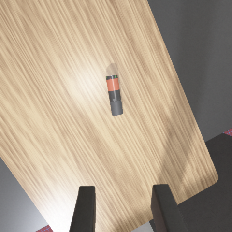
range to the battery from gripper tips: 23.6 cm.
